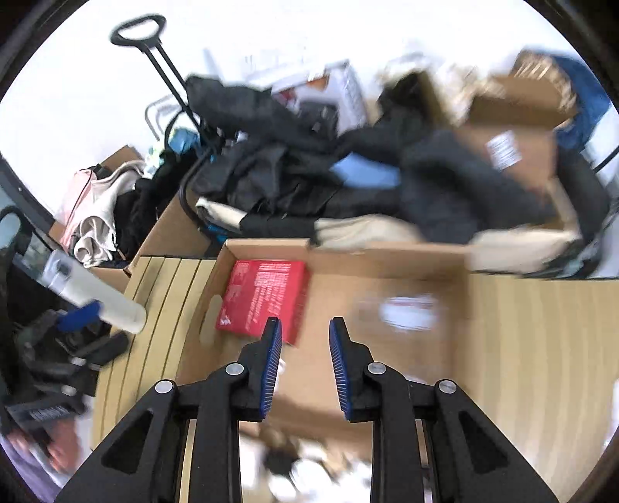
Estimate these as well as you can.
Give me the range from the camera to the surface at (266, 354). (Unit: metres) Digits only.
0.081

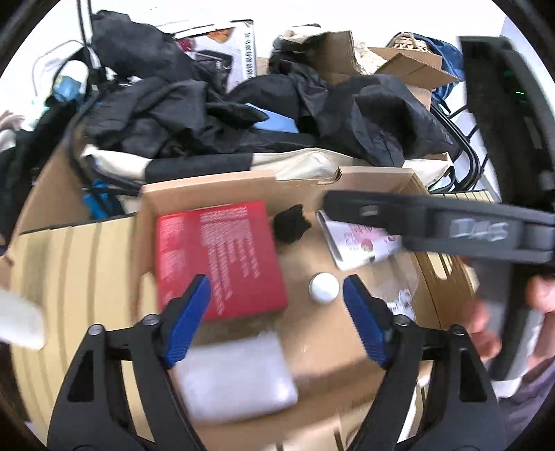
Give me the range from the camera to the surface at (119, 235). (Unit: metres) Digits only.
0.203

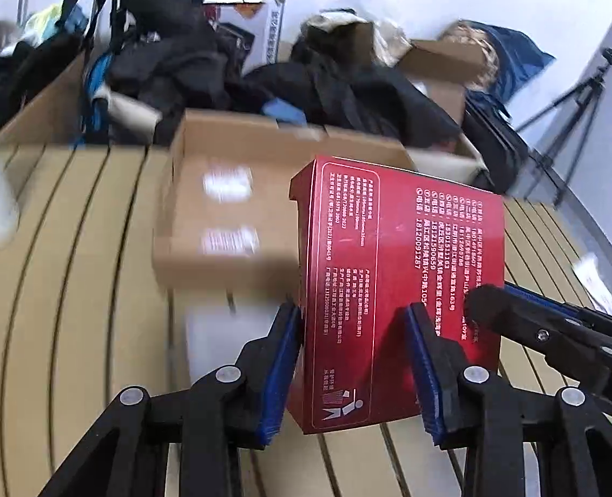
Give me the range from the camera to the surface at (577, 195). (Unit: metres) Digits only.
1.861

